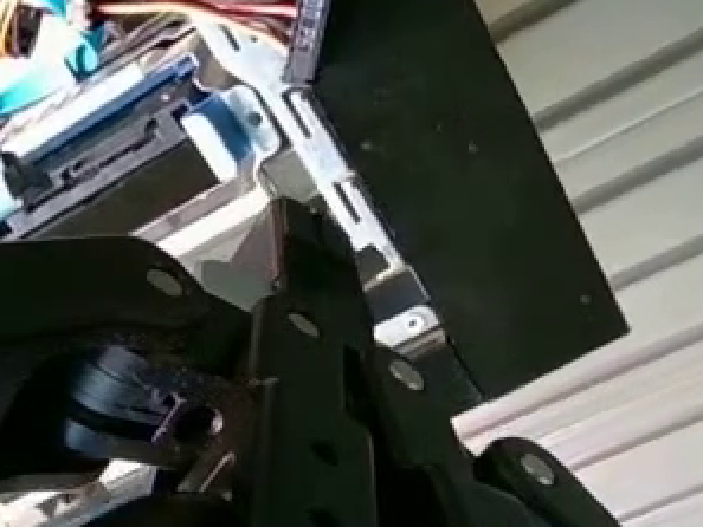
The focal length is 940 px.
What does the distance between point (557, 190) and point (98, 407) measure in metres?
0.123

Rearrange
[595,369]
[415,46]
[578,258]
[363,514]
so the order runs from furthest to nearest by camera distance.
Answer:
[595,369] → [578,258] → [415,46] → [363,514]

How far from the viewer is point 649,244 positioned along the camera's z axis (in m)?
0.405

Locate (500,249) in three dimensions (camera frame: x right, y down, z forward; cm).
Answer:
(3.1, -0.3, 20.6)

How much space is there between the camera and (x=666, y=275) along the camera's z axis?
1.350 feet

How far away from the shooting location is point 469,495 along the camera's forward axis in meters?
0.103

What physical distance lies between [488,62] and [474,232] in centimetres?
3.6

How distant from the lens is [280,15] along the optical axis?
0.572 feet

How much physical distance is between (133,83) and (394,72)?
0.063 m

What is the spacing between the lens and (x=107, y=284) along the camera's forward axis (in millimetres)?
108

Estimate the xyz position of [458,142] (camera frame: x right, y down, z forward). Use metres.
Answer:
(0.021, -0.024, 0.196)

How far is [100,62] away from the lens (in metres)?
0.265

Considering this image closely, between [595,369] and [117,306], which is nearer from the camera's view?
[117,306]

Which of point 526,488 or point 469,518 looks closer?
point 469,518

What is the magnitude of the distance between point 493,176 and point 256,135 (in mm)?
52

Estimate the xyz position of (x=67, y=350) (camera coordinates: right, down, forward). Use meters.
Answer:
(-0.031, 0.010, 0.099)

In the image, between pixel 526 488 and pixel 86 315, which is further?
pixel 526 488

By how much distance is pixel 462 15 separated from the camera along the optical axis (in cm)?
18.5

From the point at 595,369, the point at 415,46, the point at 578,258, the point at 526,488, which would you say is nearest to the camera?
the point at 526,488

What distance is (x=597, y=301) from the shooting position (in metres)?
0.213

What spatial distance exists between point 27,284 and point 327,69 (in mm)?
102

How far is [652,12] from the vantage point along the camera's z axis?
1.201 ft

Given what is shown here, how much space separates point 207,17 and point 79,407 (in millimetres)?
96
